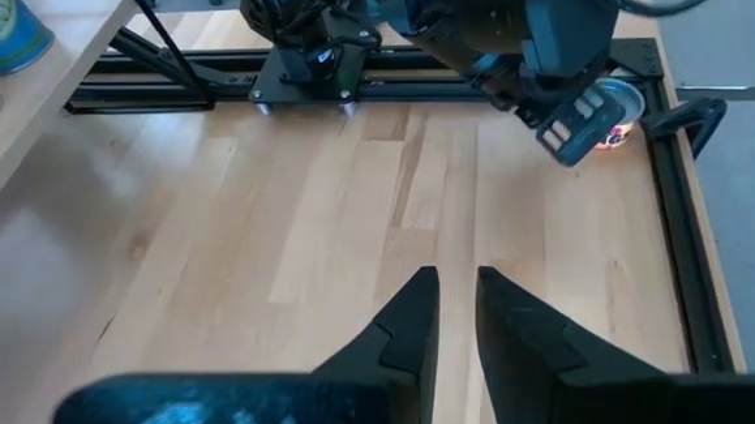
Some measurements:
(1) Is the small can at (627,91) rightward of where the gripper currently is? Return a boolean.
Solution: true
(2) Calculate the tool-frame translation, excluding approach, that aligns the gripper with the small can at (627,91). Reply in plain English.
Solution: To line the gripper up with the small can at (627,91) in its own frame, it should move 19.2 cm to the right and 2.9 cm up.
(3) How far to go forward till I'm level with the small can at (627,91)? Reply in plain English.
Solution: Projected onto the approach axis, the distance from the fingertips to the small can at (627,91) comes to 33.0 cm.
